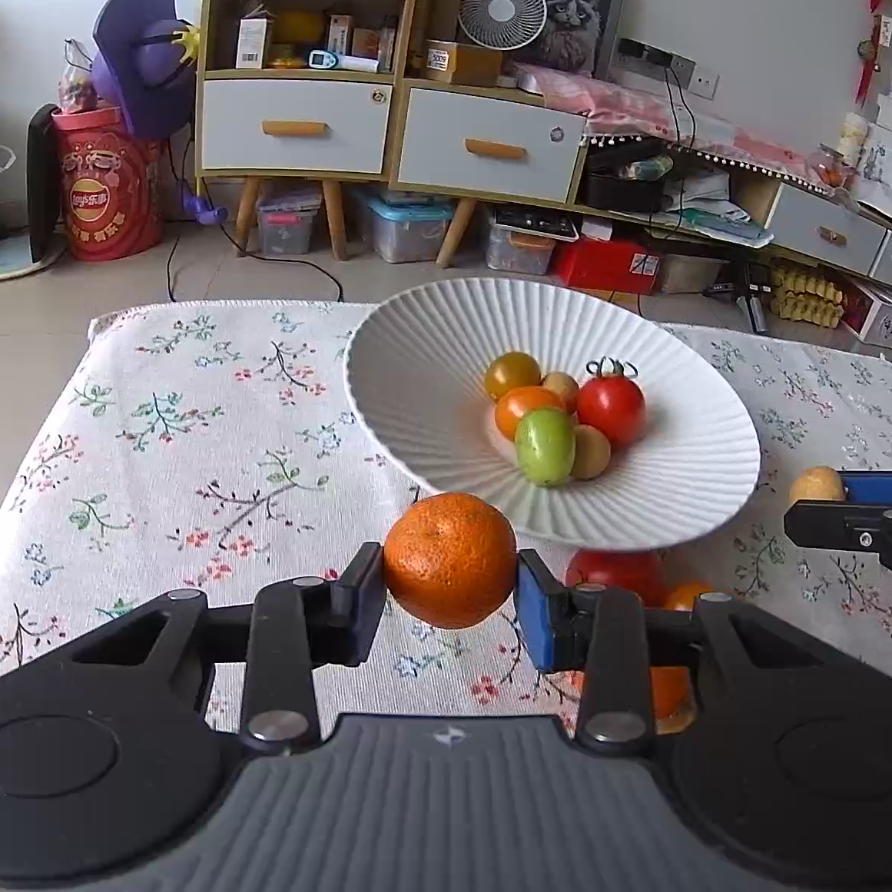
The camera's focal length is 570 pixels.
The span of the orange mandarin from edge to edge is 3.2 cm.
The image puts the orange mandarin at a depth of 13.2 cm.
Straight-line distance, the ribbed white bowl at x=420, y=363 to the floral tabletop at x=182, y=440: 12.5 cm.
